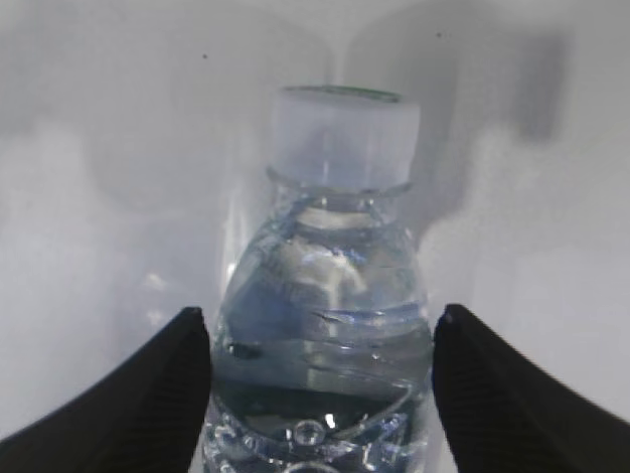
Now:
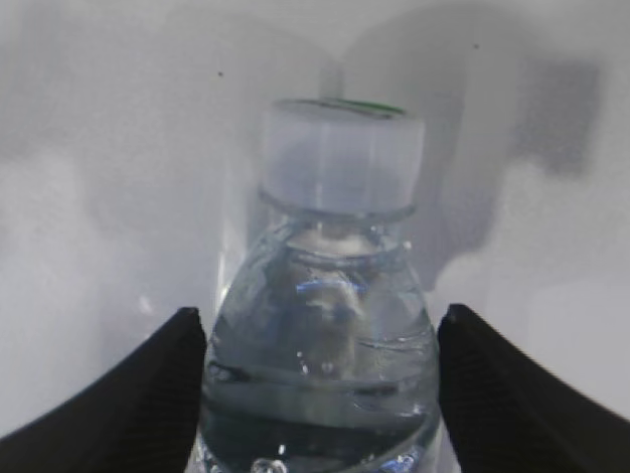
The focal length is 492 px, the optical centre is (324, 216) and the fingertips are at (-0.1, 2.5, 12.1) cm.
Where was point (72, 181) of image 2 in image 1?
[73, 161]
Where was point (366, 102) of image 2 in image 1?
[364, 88]
